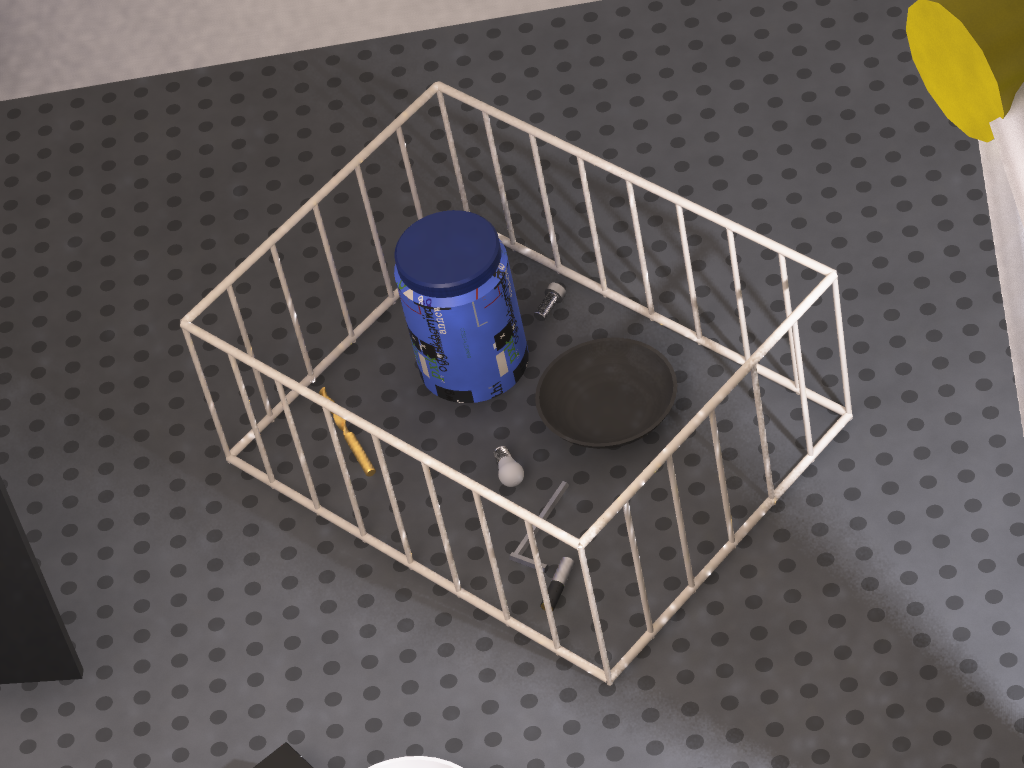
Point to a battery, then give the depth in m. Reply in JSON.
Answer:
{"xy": [559, 581], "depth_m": 2.287}

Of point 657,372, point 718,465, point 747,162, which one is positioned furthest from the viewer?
point 747,162

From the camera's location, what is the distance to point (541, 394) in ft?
7.840

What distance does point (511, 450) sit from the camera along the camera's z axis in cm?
238.9

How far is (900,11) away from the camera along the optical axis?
263.9cm

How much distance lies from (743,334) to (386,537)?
30.8 centimetres

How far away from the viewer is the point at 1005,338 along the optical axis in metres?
2.388

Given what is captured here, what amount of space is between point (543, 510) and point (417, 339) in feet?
0.544

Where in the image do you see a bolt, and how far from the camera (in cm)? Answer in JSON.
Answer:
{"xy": [550, 300], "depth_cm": 246.9}

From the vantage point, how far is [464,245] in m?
2.348

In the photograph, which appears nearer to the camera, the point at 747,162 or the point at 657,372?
the point at 657,372

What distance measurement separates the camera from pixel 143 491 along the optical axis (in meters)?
2.417

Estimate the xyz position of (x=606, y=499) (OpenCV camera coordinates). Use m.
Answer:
(0.070, 0.086, 2.344)

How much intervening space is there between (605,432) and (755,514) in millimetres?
145

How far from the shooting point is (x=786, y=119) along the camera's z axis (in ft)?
8.452

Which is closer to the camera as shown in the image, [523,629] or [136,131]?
[523,629]

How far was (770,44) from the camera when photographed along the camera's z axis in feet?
8.651

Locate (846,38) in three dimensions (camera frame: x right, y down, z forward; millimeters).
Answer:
(278, -287, 2628)

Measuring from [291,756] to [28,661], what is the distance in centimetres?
19.3
